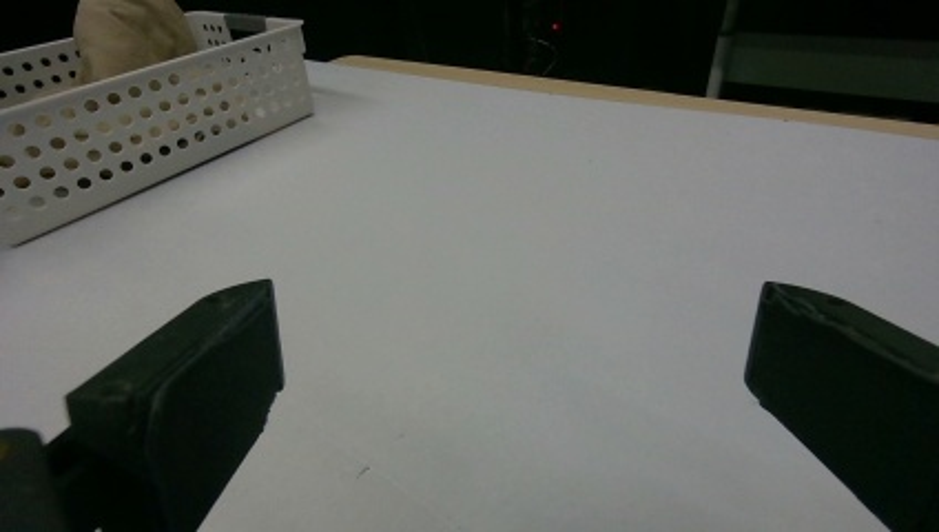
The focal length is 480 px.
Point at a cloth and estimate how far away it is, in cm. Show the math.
Location: (127, 27)
Opposite edges: (77, 43), (189, 27)
Size in pixels = √((189 - 77)² + (43 - 27)²) = 113 px
Real size ≈ 9.1 cm
Depth = focal length · real size / size in pixels = 480 · 9.1 / 113 = 38.7 cm
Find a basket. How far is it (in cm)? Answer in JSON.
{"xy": [133, 123], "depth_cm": 35.0}
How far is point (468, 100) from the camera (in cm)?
46.5
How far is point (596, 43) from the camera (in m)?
1.792
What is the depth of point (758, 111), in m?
0.432
